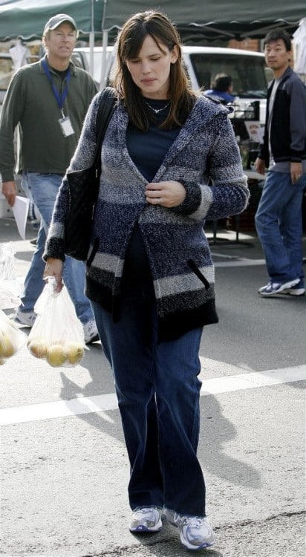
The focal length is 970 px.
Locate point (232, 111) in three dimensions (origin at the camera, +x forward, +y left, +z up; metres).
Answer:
(3.64, -0.30, 0.62)

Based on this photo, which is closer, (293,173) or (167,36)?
(167,36)

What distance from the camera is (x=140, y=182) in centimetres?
338

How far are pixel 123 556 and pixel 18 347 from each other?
0.87 meters

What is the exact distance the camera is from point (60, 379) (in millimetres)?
5832

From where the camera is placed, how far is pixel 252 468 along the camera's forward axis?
14.5 ft

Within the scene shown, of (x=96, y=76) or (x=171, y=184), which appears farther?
(x=96, y=76)

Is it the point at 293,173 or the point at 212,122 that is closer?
the point at 212,122

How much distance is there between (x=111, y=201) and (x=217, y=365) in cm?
290

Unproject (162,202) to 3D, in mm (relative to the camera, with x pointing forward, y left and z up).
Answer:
(3301, -31, 258)

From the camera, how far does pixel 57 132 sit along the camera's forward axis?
22.0ft

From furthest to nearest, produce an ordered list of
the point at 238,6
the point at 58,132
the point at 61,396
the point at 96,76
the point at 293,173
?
the point at 96,76 → the point at 238,6 → the point at 293,173 → the point at 58,132 → the point at 61,396

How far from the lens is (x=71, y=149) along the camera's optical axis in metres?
6.76

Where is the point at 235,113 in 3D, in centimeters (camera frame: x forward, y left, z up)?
(1157, -98, 196)

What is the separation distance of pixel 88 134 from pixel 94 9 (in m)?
7.15

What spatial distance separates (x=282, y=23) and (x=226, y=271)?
4.40 metres

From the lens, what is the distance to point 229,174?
3.47 metres

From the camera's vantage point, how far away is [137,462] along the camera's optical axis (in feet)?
12.0

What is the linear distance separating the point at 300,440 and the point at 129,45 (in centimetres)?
228

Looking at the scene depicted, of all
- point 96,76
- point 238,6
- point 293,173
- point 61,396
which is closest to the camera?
point 61,396

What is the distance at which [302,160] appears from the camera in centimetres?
838

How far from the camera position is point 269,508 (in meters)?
3.96

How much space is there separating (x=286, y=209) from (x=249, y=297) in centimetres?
85
